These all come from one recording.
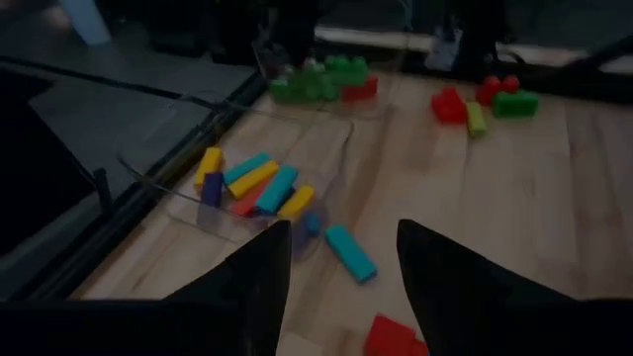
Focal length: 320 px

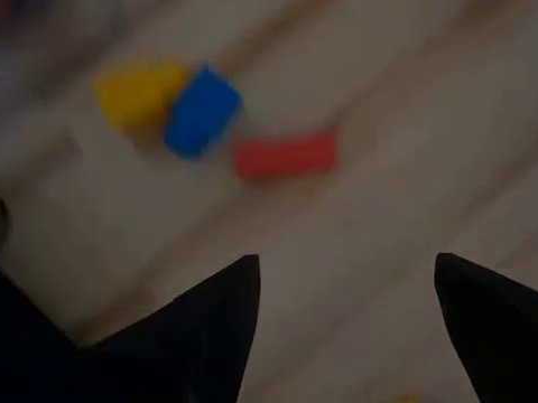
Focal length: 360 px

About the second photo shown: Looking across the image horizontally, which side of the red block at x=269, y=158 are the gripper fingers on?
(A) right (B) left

A

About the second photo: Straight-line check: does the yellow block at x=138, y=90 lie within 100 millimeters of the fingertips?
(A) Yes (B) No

B

